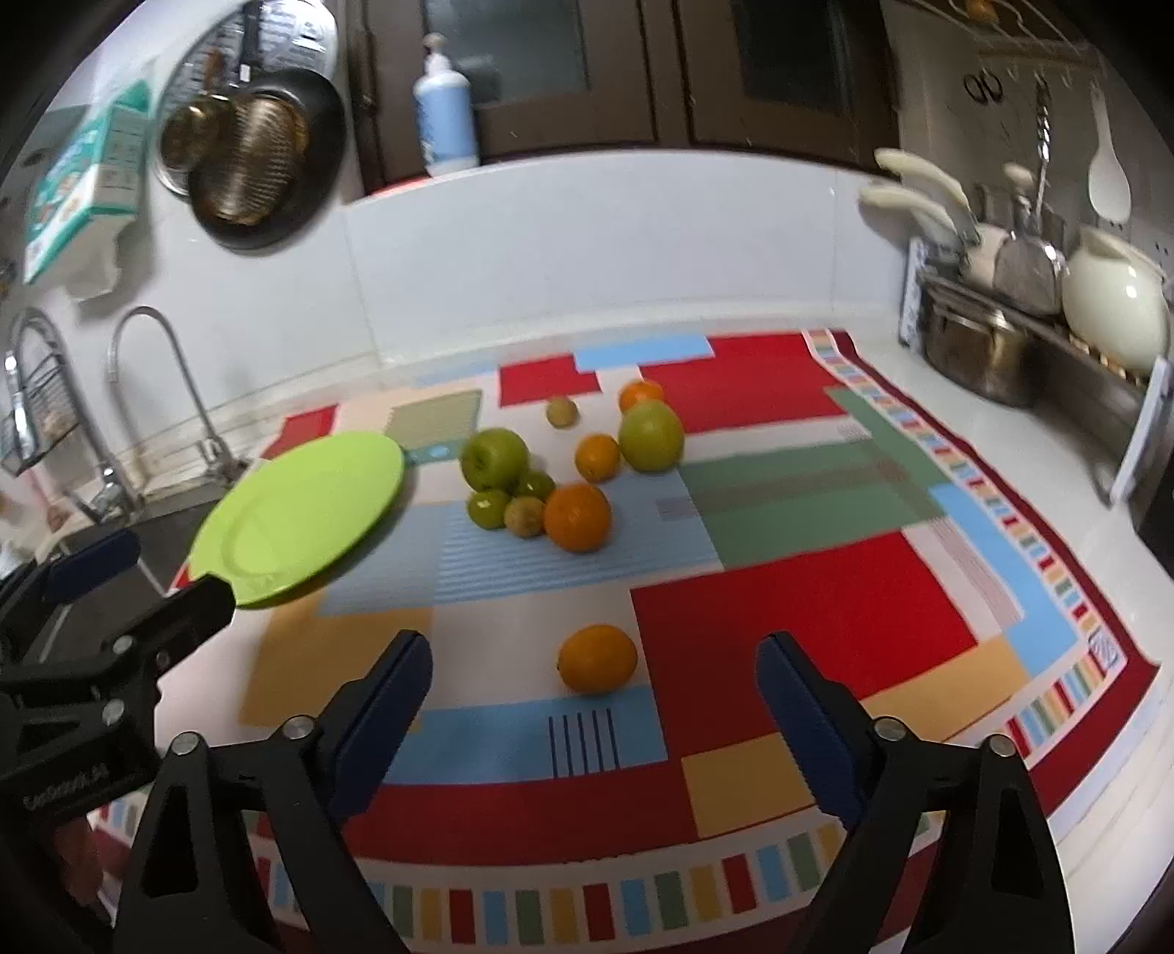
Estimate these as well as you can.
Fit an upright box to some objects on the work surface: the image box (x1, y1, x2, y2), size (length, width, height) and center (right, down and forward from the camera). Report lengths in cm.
1. orange fruit: [557, 625, 638, 694], [3.3, 2.5, 2.8], [0.5, 8.5, 19.2] cm
2. orange fruit: [543, 483, 611, 553], [3.5, 2.9, 3.6], [-0.5, 2.9, 26.4] cm

